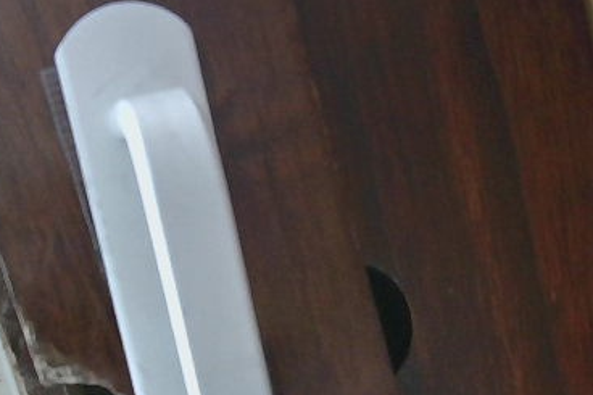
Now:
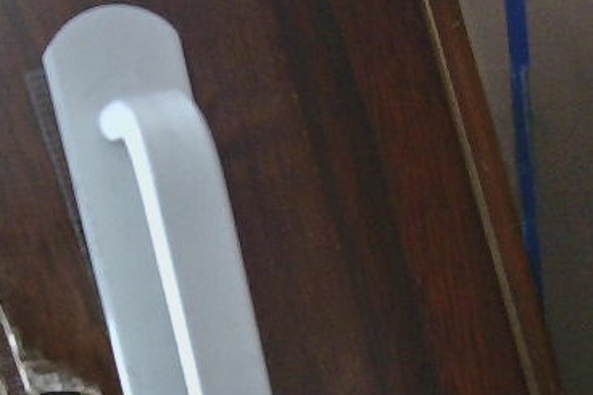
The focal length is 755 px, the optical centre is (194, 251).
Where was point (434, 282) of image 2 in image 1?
[572, 298]
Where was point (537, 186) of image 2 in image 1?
out of view
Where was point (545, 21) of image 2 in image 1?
out of view
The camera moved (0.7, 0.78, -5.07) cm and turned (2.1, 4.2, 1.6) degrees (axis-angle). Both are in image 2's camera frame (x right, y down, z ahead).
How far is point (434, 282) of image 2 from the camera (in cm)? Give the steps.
Match in image 1: (572, 298)
Lens distortion: small
Without the rotation = (572, 298) rotated by (-2.1, -4.2, -1.6) degrees = (507, 314)
Parallax in x = 507 - 434 = 73 px
Pixels from centre = 507 - 194 = 313 px
Depth = (focal length * move right - pixels from centre * move ahead) / parallax = (755 * 0.7 - 313 * (-5.07)) / 73 = (528.5 - (-1586.91)) / 73 = 2115.41 / 73 = 29.0 cm
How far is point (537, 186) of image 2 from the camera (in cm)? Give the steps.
Match in image 1: out of view, so can't triangulate
Estimated depth: about 27.7 cm
